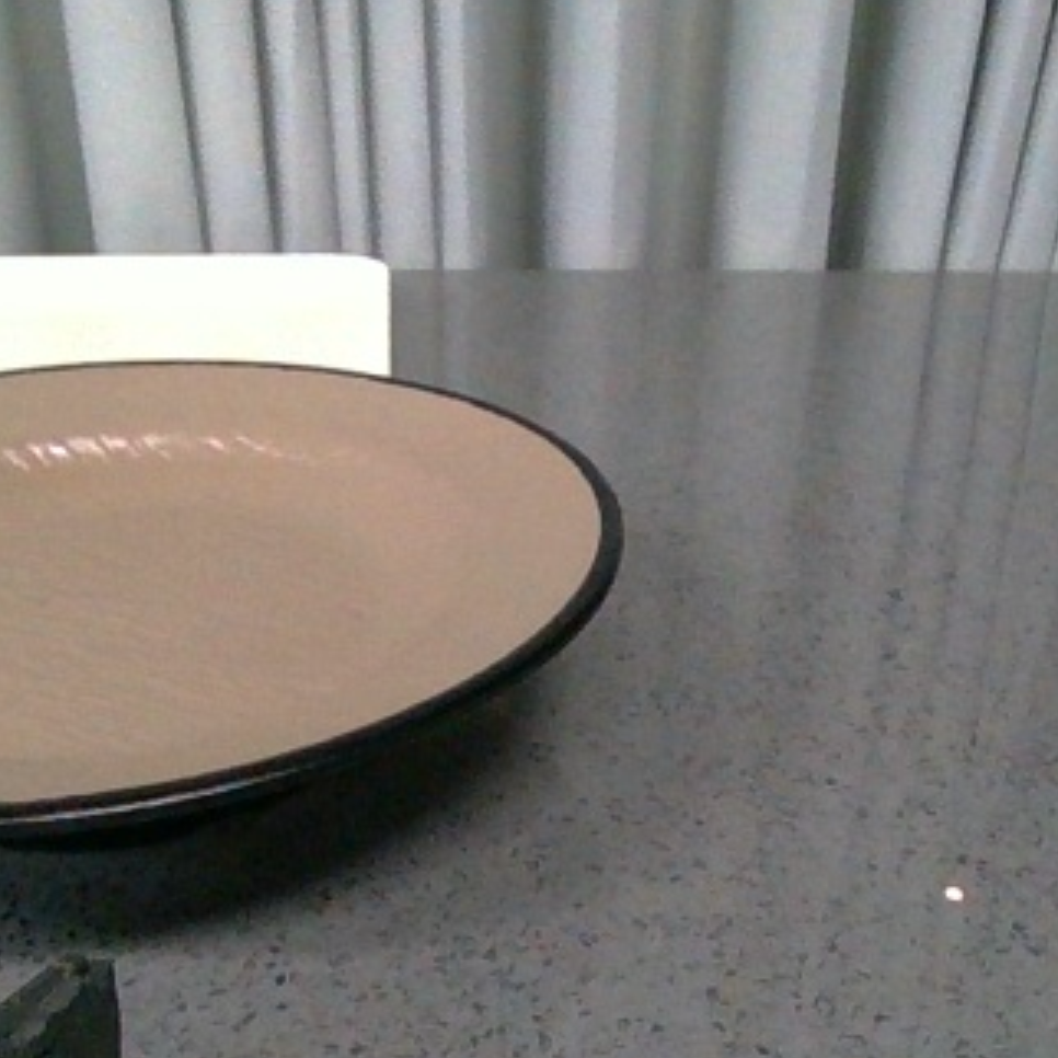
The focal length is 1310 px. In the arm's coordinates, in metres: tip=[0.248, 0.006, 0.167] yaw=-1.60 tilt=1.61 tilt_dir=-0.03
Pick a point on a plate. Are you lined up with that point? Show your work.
Plate: at (57, 576)
Spot straight below the gripper: below the image
Gap right in the image ≈ -0.121 m
Gap up in the image ≈ 0.220 m
Image right, in the arm's axes = (cos(yaw), sin(yaw)) = (cos(-1.60), sin(-1.60)) = (-0.029, -1.000)
Image up, in the arm's axes = (-sin(yaw), cos(yaw)) = (1.000, -0.029)
Move = gap right × image right + gap up × image up = -0.121 × (-0.029, -1.000) + 0.220 × (1.000, -0.029) = (0.224, 0.115) m
Target = tip + move = (0.248, 0.006) + (0.224, 0.115) = (0.472, 0.121) m
Distance to move = √(0.224² + 0.115²) = 0.252 m
Lined up (within 0.02 m)? 0.252 ≥ 0.02, so no
